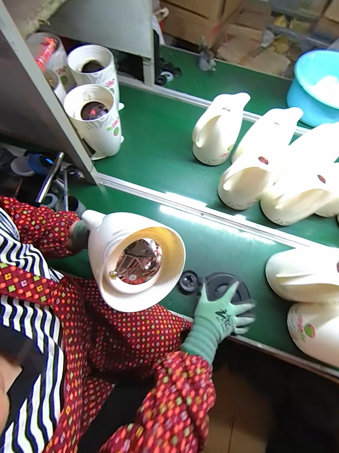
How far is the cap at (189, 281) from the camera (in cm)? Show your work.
Edge pixels: (188, 270), (188, 294)
Real size ~ 7.8 cm
Size in pixels = 294 - 270 = 24 px
Focal length ~ 170 px
Distance = focal length * real size / size in pixels = 170 * 7.8 / 24 = 55.2 cm
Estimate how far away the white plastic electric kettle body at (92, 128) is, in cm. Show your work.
Edge pixels: (93, 84), (93, 160)
Real size ~ 27.1 cm
Size in pixels = 160 - 84 = 76 px
Distance = focal length * real size / size in pixels = 170 * 27.1 / 76 = 60.6 cm
